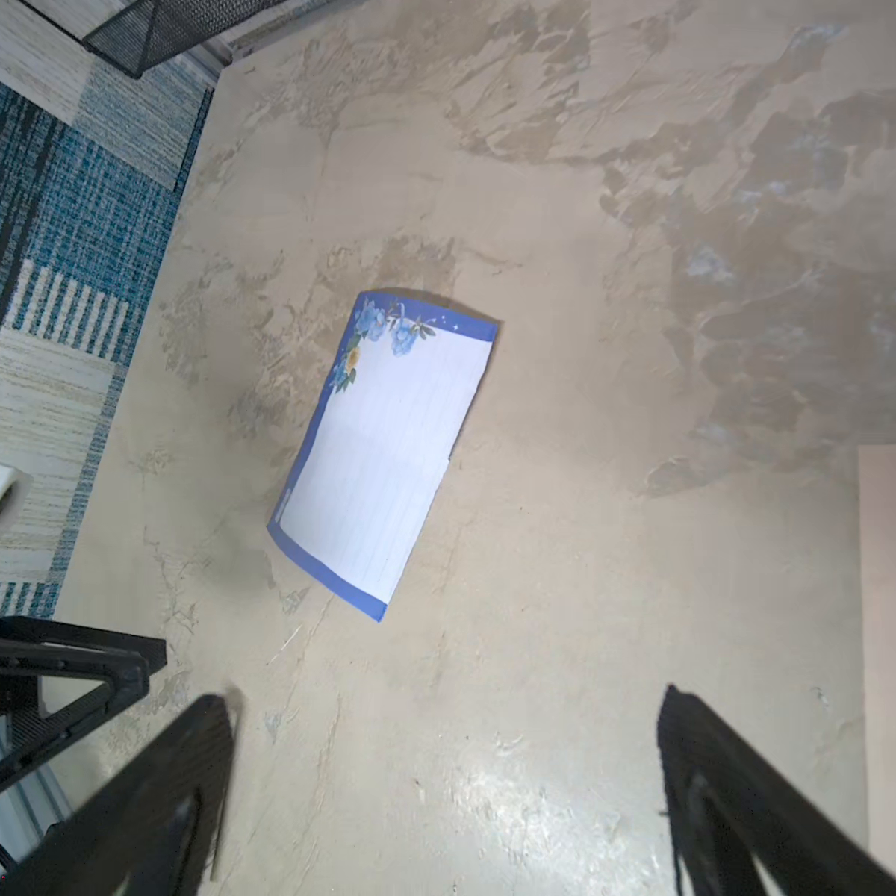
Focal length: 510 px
Query: The paper located at 412,356 sits on which side of the fingers, left or right? Answer in a sentence.
Result: From the hand's current position, the paper located at 412,356 is to the left.
Query: What distance along the pointing axis separates the jaws from the paper located at 412,356? Answer in a sentence.
Result: Along the tool axis, the paper located at 412,356 sits beyond the tool tip by 23.5 cm.
